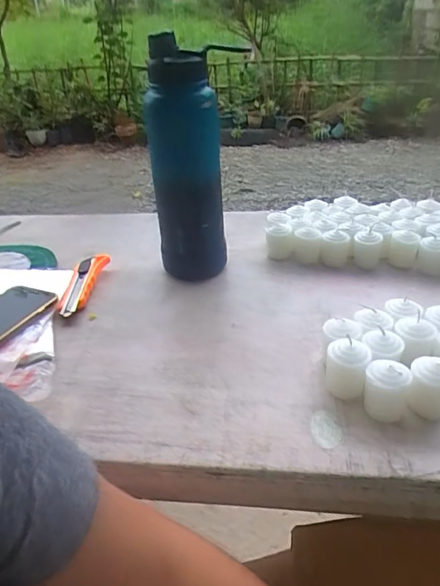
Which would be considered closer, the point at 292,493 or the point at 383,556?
the point at 292,493

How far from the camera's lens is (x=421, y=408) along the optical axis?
0.39m

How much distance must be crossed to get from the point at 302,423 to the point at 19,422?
0.793ft

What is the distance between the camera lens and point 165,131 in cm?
54.5

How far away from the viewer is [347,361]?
0.40m

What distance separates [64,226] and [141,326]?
38.0 centimetres

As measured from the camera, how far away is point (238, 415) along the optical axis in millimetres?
413

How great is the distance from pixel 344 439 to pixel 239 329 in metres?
0.18

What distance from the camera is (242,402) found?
1.392 ft

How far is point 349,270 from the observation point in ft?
2.10

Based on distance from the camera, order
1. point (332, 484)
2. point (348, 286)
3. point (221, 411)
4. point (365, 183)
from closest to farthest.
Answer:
point (332, 484) → point (221, 411) → point (348, 286) → point (365, 183)

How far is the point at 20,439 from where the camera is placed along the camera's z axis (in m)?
0.24

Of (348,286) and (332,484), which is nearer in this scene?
(332,484)

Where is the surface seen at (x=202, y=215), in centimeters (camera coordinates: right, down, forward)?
(-2.2, -9.8, 56.8)

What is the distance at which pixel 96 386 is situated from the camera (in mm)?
455

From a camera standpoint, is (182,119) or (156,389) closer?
(156,389)

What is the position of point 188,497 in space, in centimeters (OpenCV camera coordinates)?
(-2.7, 17.6, 38.6)

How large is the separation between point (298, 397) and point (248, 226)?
1.354 ft

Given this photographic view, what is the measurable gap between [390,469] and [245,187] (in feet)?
8.48

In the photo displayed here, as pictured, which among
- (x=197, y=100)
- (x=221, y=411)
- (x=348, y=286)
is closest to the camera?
(x=221, y=411)

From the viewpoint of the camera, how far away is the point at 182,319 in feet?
1.80

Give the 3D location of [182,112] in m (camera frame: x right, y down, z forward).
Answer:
(-0.043, -0.206, 0.516)

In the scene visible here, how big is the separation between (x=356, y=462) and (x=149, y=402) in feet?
0.63
